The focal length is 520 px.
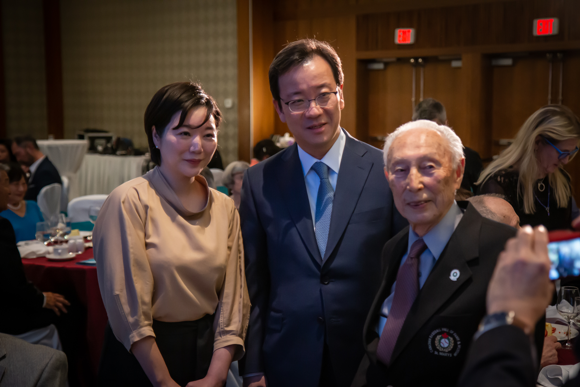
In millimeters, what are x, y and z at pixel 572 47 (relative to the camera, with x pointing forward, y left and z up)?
(6051, -3282, 1693)

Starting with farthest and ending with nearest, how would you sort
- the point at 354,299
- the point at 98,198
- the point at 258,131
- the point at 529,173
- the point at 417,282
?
the point at 258,131 > the point at 98,198 > the point at 529,173 > the point at 354,299 > the point at 417,282

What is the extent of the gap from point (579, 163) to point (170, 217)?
5.93 m

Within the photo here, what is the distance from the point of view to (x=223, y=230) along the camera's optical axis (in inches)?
68.9

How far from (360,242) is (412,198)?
0.35 m

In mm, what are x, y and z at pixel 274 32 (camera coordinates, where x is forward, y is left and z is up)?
(8203, 248, 2532)

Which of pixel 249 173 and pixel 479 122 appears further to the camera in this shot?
pixel 479 122

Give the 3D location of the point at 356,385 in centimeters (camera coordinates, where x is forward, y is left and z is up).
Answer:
(142, -18, -52)

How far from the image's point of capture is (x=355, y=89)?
7.42m

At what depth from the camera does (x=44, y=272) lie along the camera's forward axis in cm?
324

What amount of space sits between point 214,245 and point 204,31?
795cm

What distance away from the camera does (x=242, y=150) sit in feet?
27.3

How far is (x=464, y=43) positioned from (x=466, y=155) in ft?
10.0

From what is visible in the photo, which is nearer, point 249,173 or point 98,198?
point 249,173

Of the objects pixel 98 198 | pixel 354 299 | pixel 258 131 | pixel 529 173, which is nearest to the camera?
pixel 354 299

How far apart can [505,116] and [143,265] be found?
20.3ft

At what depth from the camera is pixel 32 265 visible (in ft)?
10.8

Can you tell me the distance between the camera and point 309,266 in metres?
1.59

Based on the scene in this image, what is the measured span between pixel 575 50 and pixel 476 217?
592 cm

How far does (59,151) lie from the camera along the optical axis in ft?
24.2

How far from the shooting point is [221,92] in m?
8.77

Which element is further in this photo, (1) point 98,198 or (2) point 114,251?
(1) point 98,198

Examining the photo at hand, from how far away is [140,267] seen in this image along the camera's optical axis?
159 cm
